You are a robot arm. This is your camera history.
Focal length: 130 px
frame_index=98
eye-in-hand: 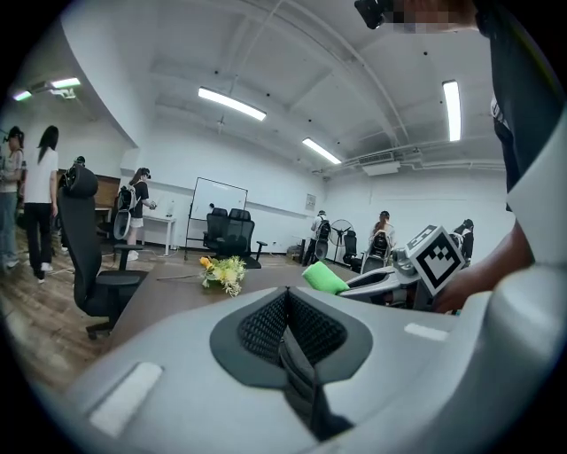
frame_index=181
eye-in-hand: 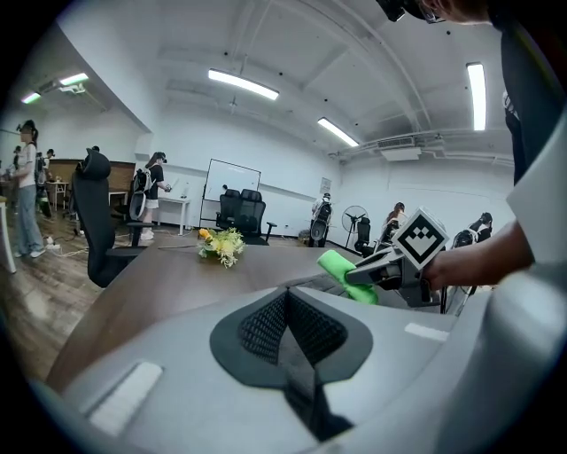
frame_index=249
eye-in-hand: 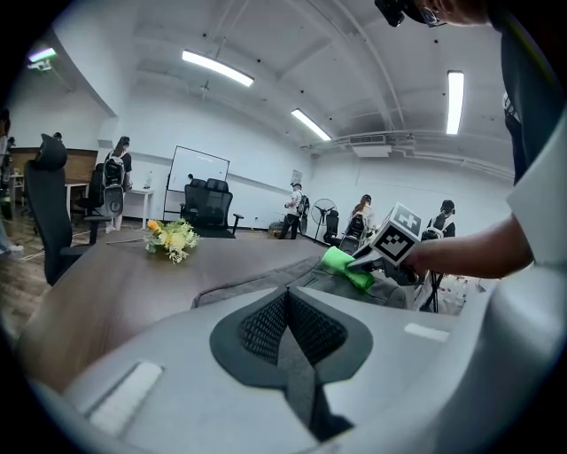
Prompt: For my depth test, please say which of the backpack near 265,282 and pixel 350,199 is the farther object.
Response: Pixel 350,199

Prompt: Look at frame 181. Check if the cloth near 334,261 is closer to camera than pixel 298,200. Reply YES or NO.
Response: YES

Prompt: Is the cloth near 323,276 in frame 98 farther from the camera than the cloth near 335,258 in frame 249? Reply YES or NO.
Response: NO

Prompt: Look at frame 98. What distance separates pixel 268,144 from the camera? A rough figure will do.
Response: 11 feet

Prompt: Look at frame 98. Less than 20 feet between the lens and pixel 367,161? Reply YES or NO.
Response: YES

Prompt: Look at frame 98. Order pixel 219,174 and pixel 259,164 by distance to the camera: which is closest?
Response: Pixel 219,174

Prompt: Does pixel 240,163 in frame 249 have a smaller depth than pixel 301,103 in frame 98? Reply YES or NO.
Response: NO

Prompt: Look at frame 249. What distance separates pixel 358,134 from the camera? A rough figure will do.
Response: 8 feet

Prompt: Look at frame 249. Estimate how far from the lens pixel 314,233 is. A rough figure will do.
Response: 14 feet

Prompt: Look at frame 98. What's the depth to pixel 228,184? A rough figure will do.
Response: 10 feet

